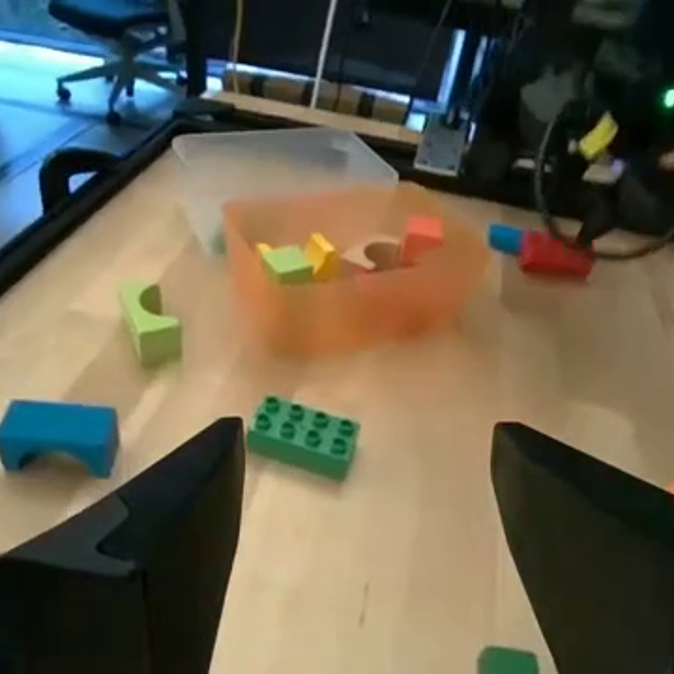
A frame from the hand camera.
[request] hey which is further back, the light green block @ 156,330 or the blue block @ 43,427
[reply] I'd go with the light green block.
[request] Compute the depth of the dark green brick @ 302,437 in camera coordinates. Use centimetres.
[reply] I'd say 36.6 cm.
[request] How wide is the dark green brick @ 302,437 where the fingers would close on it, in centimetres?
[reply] Around 3.7 cm across.
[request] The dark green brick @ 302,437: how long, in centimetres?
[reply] I'd guess 6.3 cm.
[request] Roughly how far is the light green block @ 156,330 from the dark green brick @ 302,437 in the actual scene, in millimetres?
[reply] Just about 128 mm.
